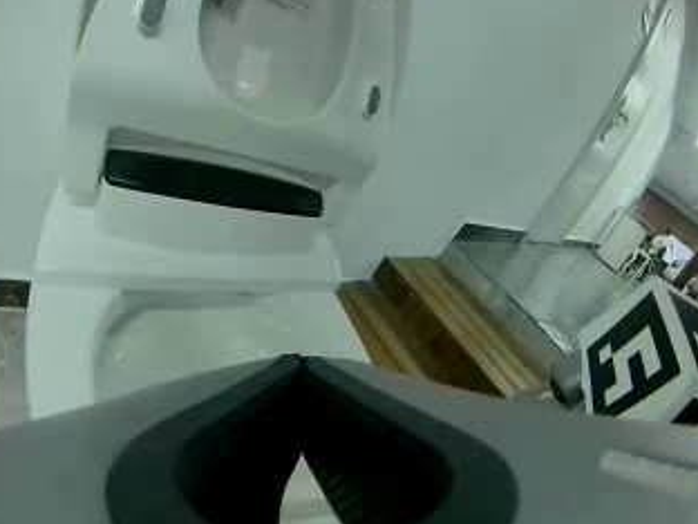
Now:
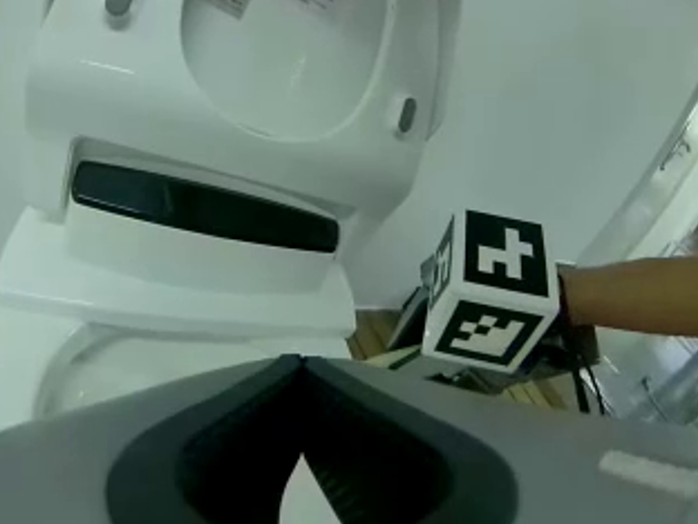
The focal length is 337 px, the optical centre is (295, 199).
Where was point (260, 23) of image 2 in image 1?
[251, 27]
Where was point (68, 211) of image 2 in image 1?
[100, 193]
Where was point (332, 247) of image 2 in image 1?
[318, 213]
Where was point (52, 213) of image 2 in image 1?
[85, 196]
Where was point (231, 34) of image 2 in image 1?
[228, 36]
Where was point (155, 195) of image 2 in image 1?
[174, 175]
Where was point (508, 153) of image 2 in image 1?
[458, 130]
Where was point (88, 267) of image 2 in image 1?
[119, 241]
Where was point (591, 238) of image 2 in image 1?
[539, 206]
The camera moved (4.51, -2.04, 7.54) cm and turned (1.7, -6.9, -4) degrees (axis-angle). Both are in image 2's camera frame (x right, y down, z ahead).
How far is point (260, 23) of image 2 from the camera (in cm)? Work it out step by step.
Same point in image 1: (251, 27)
Lens distortion: too large to triangulate
Depth ≈ 34.1 cm
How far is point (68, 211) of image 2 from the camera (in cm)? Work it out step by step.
Same point in image 1: (100, 193)
Lens distortion: too large to triangulate
Depth ≈ 27.8 cm
